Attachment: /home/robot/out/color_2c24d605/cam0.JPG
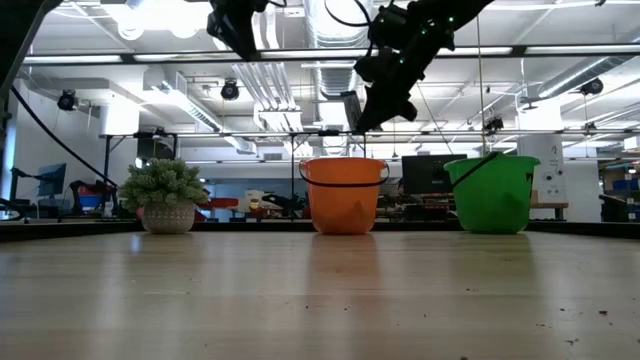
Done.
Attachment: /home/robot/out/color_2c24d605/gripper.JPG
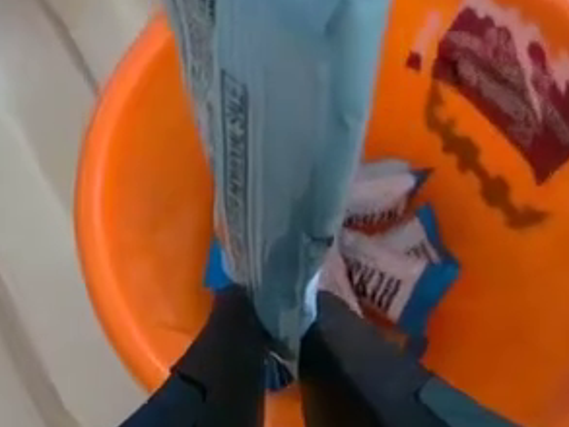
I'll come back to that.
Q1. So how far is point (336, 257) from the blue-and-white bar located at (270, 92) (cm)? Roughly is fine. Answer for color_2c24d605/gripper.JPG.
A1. 19 cm.

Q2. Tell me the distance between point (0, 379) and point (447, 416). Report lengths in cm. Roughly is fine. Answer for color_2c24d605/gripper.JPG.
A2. 28 cm.

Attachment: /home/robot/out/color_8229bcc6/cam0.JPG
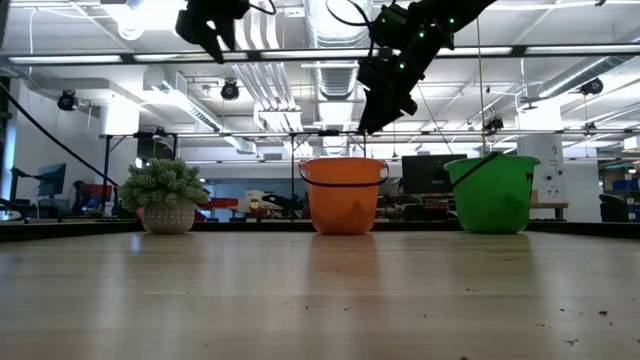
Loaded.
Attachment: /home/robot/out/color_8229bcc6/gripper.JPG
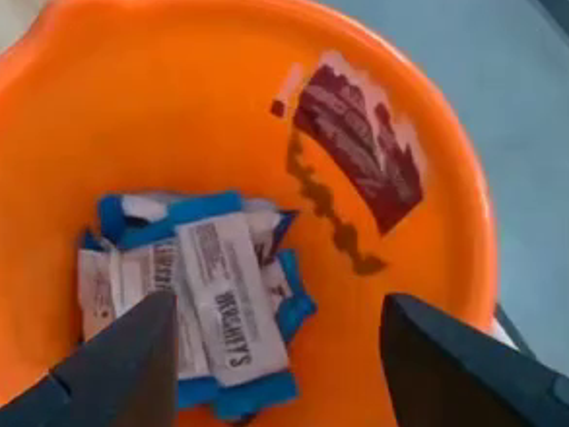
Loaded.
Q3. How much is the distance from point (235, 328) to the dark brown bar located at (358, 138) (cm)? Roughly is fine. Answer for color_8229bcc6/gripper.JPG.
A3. 9 cm.

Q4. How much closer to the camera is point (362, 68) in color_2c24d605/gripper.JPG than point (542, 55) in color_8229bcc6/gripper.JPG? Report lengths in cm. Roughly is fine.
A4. 143 cm.

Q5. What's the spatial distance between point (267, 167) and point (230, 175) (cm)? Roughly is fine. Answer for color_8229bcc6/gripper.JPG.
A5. 2 cm.

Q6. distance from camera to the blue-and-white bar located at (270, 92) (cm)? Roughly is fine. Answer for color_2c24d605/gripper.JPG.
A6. 7 cm.

